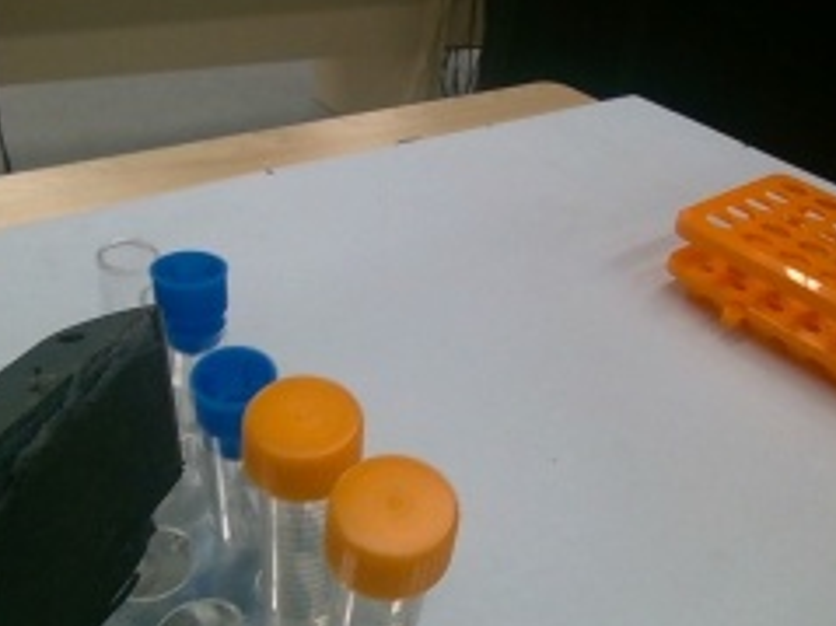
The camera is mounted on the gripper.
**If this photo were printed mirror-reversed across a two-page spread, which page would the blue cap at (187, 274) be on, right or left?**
right

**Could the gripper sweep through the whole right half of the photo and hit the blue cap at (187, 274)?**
no

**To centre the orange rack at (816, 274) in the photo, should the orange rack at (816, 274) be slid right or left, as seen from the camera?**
left

